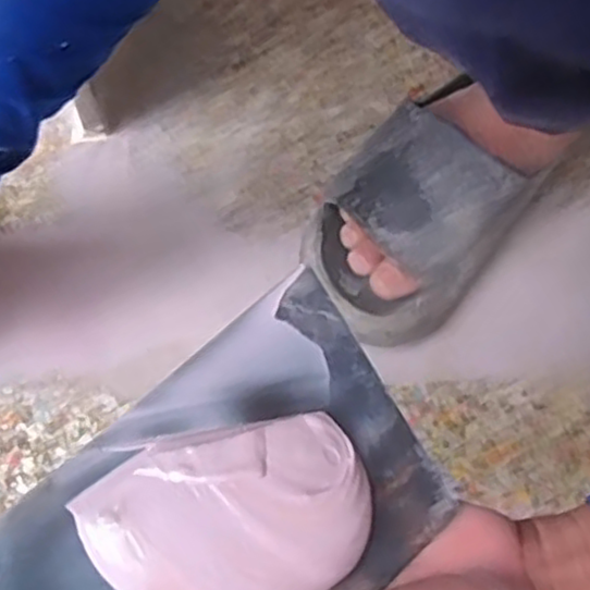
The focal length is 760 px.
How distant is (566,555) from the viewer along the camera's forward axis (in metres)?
0.240

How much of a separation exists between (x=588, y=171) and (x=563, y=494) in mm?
244

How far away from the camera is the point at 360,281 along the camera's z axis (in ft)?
1.712

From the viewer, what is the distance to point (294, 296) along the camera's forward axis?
0.858ft

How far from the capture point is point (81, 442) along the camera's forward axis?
0.489 metres

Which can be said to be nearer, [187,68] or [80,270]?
[80,270]

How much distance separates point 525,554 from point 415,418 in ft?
0.885

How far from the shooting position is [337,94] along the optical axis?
60.0 centimetres

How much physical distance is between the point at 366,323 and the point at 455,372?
79 millimetres

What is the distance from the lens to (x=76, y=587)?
0.224 m

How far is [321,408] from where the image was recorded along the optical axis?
25.2 cm

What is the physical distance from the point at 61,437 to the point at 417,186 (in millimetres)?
286

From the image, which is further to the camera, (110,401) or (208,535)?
(110,401)

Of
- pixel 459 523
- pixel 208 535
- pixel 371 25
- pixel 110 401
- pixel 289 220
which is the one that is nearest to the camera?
pixel 208 535

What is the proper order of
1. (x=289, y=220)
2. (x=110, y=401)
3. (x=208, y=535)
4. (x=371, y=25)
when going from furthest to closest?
(x=371, y=25)
(x=289, y=220)
(x=110, y=401)
(x=208, y=535)

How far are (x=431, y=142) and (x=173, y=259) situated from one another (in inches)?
7.57

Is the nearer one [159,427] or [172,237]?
[159,427]

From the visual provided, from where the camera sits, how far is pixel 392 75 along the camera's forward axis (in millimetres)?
609

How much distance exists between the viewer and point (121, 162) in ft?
1.852

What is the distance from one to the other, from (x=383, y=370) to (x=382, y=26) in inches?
11.21

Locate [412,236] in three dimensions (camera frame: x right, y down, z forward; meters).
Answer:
(0.075, -0.037, 0.499)

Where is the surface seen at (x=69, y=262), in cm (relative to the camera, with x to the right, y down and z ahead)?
(-15.9, -2.2, 52.9)

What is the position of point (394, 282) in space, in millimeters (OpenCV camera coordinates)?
(66, -8, 514)
